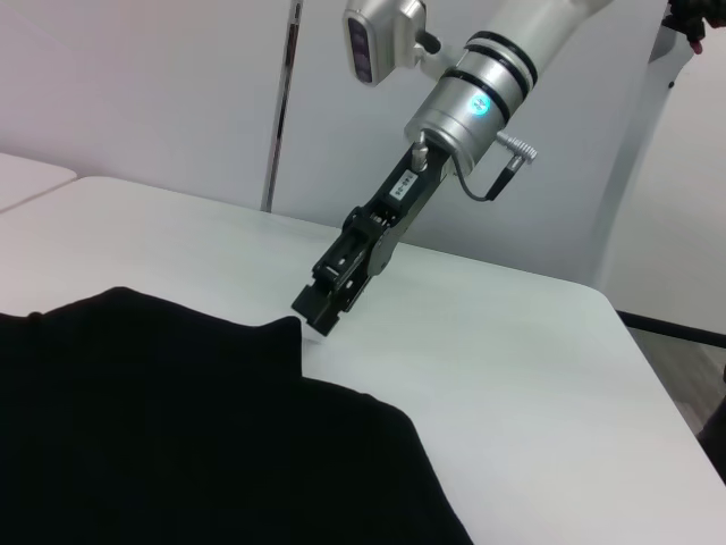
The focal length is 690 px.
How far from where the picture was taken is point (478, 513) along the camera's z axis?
361mm

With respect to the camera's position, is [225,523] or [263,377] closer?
[225,523]

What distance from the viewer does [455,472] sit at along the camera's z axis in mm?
388

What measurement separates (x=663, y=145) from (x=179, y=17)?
5.322ft

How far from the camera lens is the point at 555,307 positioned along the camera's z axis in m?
0.661

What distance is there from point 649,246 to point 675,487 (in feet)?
5.879

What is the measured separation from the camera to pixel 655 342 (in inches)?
86.58

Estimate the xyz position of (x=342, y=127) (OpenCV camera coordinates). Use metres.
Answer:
(-0.014, -0.156, 0.726)

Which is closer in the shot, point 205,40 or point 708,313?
point 205,40

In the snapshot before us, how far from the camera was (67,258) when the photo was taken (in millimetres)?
548

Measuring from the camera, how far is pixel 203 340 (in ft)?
1.485

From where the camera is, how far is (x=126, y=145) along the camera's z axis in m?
0.753

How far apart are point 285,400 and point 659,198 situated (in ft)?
6.105

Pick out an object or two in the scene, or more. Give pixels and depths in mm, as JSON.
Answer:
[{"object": "shirt", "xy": [170, 432], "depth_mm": 364}]

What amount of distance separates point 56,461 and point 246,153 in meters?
0.471

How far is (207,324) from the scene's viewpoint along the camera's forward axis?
1.553ft

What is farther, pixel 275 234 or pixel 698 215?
pixel 698 215

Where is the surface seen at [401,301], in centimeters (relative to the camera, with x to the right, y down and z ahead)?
(4.0, 2.2, 60.0)
